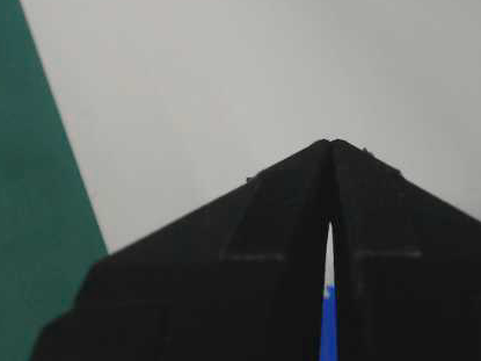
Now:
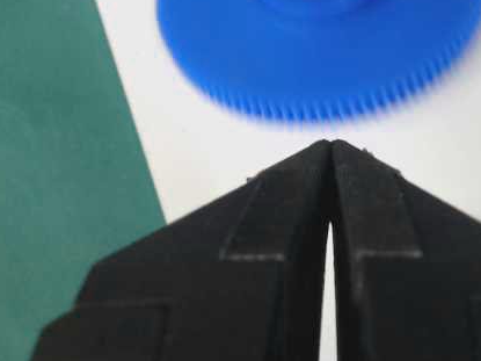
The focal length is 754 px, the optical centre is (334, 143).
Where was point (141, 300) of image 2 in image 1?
on the gripper
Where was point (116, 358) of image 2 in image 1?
on the gripper
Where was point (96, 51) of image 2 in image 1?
[48, 116]
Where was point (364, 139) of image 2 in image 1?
hidden
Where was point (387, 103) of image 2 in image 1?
hidden
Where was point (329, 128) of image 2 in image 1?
hidden
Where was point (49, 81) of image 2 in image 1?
[2, 150]
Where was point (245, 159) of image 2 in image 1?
hidden
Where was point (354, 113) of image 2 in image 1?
hidden
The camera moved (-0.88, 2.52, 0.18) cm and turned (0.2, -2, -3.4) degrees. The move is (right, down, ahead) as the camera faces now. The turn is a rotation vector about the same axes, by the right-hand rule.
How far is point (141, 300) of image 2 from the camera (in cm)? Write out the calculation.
Match in image 1: it moves with the camera, so can't triangulate
Depth ~ 8.1 cm
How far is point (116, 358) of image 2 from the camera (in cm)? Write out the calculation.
Match in image 1: it moves with the camera, so can't triangulate
Depth ~ 7.1 cm
